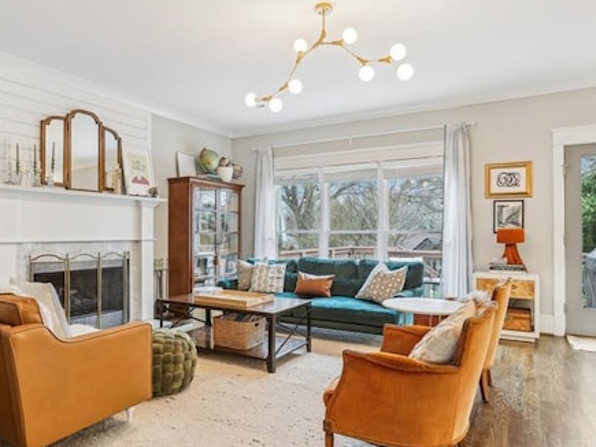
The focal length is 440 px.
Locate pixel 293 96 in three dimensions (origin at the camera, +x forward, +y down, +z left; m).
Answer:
(5.00, -1.44, 0.06)

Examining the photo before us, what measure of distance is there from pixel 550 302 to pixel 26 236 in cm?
525

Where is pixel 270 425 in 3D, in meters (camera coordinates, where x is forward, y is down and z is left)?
(2.44, 1.15, 0.16)

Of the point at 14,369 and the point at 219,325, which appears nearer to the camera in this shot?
the point at 14,369

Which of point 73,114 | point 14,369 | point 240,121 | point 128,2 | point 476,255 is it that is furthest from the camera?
point 240,121

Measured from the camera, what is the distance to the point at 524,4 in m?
3.08

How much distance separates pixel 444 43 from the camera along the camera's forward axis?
144 inches

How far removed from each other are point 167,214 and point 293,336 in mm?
2303

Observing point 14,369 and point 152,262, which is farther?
point 152,262

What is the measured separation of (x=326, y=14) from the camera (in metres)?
3.12

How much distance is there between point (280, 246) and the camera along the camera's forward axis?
632 centimetres

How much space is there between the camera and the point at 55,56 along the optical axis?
375cm

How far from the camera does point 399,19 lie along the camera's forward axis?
3.24m

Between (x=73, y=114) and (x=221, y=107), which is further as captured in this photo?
(x=221, y=107)

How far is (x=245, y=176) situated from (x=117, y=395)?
4.58 meters

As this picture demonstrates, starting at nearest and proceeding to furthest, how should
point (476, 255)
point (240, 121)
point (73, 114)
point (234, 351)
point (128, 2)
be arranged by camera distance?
1. point (128, 2)
2. point (234, 351)
3. point (73, 114)
4. point (476, 255)
5. point (240, 121)

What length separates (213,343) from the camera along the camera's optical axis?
3.81m

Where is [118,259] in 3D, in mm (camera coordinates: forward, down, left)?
(4710, 405, 1998)

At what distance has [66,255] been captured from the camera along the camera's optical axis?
417 centimetres

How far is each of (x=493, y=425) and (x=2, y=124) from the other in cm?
439

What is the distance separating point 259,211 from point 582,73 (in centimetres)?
397

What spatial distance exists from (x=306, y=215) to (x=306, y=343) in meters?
2.52

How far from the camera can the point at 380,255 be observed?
222 inches
